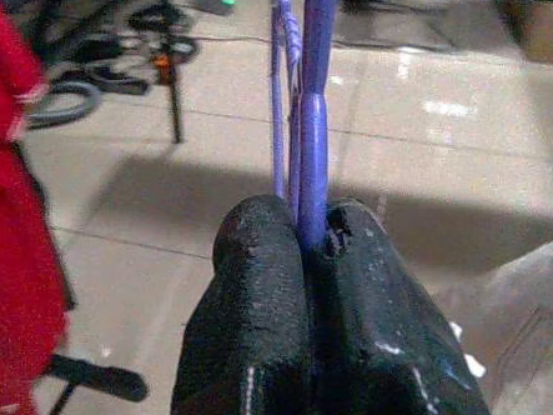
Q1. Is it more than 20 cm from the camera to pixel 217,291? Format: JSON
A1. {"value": false}

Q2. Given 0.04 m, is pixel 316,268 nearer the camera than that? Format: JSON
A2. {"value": false}

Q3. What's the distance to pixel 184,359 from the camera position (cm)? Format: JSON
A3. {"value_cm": 6.6}

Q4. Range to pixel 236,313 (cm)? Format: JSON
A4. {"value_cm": 6.3}

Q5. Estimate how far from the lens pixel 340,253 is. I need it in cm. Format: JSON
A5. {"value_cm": 7.2}

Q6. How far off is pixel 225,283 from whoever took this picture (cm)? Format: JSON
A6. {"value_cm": 6.9}

